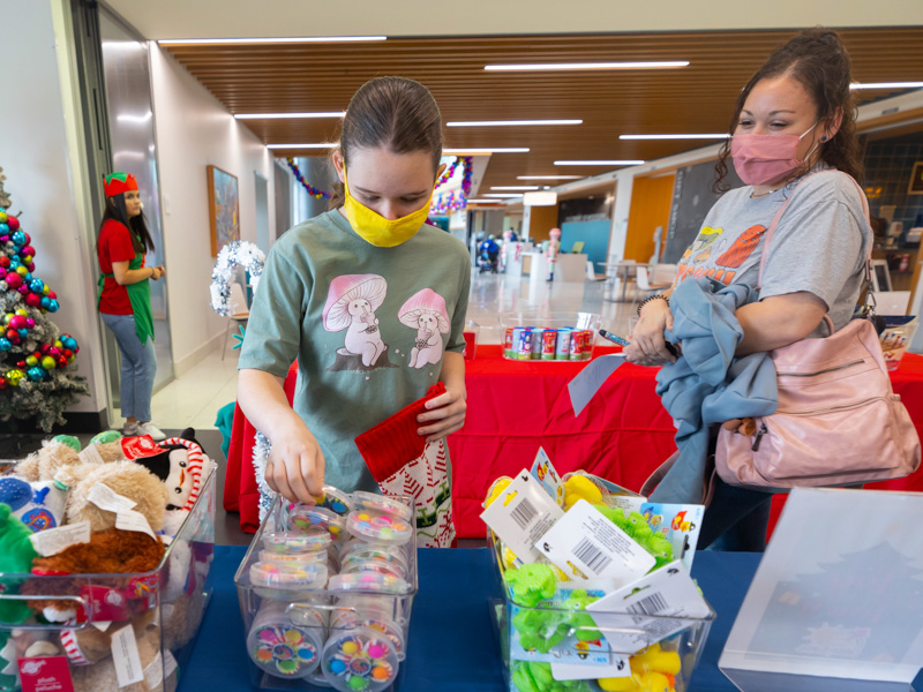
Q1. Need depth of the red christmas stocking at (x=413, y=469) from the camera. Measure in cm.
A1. 88.5 cm

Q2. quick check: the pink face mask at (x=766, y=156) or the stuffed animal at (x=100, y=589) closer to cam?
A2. The stuffed animal

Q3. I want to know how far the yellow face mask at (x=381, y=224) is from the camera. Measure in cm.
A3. 77.7 cm

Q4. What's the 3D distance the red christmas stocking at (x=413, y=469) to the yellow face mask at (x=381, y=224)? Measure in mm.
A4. 375 mm

